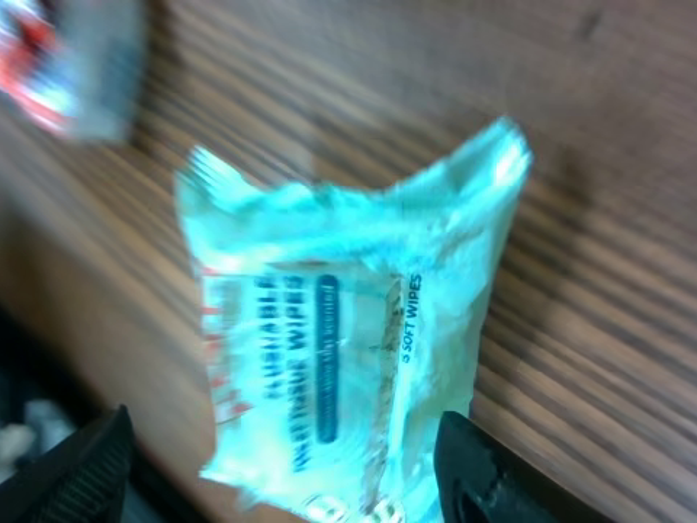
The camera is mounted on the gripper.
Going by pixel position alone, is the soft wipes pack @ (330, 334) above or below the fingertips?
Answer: In the camera image, the soft wipes pack @ (330, 334) is above the fingertips.
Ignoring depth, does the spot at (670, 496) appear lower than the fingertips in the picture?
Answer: Yes.
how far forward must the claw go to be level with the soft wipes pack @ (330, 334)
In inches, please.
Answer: 0.7 in from the fingertips.
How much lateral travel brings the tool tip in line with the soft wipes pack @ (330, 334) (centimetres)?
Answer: Probably 1.1 cm right.
